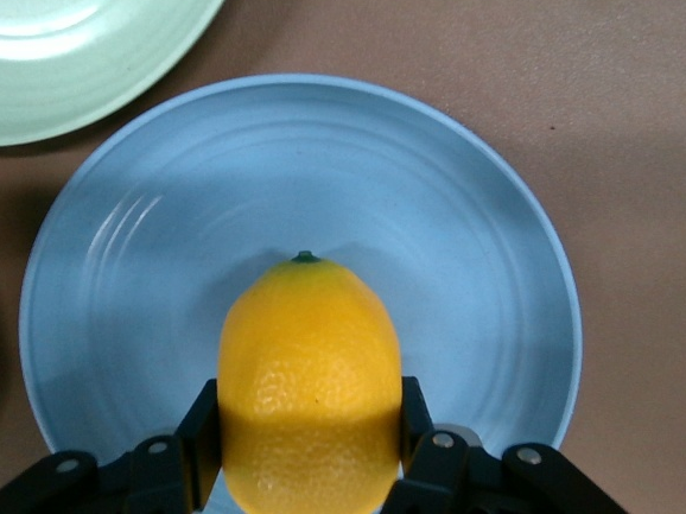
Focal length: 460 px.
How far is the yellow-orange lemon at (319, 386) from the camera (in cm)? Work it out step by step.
True span ≈ 5.5 cm
Edge pixels: (217, 386), (401, 386)
Apparent span = 401 - 217 = 184 px
Depth = focal length × true span / apparent span = 460 × 5.5 / 184 = 13.8 cm
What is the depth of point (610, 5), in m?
0.16
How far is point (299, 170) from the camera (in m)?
0.16
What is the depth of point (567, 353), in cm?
16.0
